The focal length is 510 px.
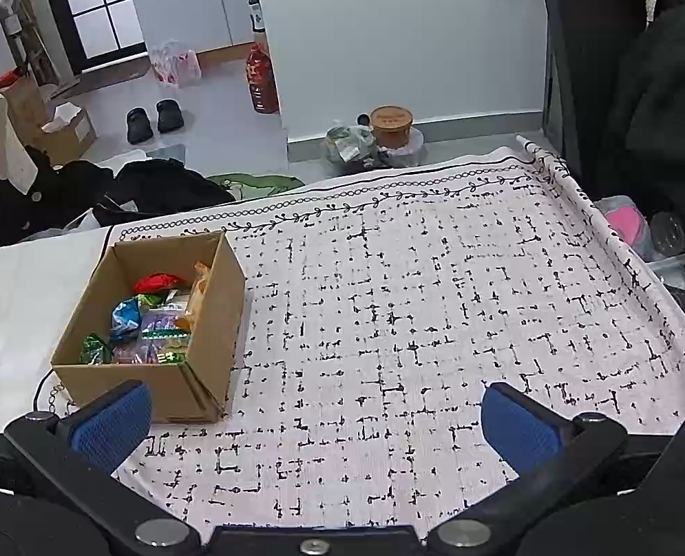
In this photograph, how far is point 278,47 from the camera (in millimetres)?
1506

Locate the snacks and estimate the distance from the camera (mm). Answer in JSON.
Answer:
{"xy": [149, 321], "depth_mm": 539}

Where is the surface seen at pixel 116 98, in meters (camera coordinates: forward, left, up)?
(2.488, 1.225, 0.975)

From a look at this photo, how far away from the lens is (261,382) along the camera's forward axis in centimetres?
52.0

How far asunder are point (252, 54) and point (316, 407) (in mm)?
1741

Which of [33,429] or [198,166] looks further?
[198,166]

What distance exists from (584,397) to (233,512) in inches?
13.14

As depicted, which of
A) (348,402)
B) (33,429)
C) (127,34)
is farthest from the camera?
(127,34)

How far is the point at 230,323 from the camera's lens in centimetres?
54.5

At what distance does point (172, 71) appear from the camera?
2.36 meters

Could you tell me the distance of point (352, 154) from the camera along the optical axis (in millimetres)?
1509

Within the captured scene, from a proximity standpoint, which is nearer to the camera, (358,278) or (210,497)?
(210,497)

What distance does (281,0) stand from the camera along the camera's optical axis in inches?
55.09

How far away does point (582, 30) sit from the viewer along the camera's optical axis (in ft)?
1.79

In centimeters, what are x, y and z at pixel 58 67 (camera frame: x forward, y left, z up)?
(282.7, 188.0, 139.7)

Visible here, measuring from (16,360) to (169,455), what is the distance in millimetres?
298

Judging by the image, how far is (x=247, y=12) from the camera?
2.42 metres

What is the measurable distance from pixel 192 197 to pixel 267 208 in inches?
28.31
